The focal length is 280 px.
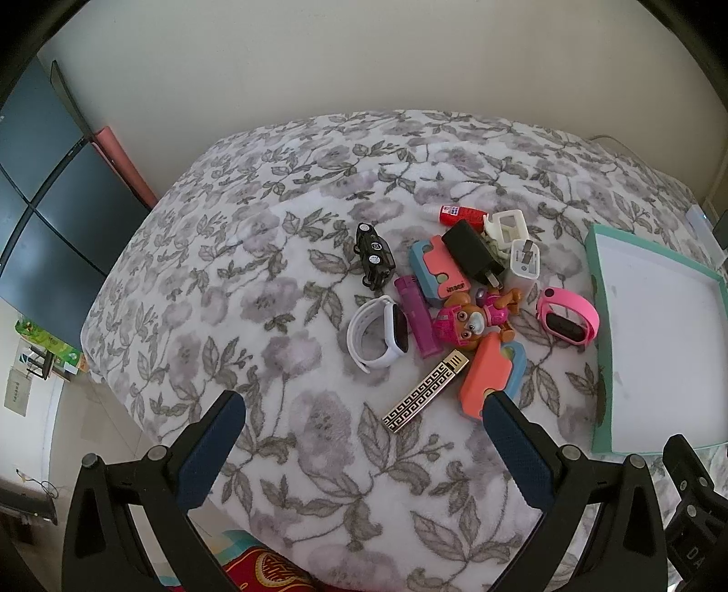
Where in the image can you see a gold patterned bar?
[426, 397]

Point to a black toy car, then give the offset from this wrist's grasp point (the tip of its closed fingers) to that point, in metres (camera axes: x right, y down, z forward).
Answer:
[376,261], offset (0.012, -0.082, 0.120)

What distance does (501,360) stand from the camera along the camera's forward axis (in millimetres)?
195

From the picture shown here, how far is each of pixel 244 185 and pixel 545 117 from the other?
60.3 centimetres

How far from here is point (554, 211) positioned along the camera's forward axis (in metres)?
0.261

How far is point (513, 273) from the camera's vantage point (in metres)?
0.204

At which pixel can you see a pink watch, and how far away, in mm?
[567,320], 203 mm

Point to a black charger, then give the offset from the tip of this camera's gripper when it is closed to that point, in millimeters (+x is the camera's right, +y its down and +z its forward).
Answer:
(473, 253), offset (96, -86, 95)

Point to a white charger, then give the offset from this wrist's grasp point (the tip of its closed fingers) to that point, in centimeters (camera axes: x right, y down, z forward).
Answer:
(523, 265), offset (13.5, -7.4, 7.4)

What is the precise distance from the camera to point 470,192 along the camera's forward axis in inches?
11.94

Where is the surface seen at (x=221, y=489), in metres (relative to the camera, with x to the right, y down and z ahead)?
(-0.137, 0.172, 0.207)

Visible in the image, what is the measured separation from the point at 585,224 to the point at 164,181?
159.5cm

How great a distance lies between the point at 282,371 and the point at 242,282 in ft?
0.447

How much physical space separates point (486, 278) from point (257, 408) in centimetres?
24.3

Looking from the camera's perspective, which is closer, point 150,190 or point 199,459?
point 199,459

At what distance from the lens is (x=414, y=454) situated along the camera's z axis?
196 mm

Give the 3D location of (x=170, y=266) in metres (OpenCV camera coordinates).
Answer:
(-0.329, -0.079, 0.392)

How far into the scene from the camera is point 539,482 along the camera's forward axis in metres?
0.059

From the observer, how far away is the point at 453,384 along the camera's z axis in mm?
215

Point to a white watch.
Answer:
[378, 335]

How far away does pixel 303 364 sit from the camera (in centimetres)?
25.3

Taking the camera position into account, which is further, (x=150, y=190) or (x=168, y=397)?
(x=150, y=190)

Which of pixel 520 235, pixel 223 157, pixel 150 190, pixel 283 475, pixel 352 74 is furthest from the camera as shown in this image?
pixel 150 190
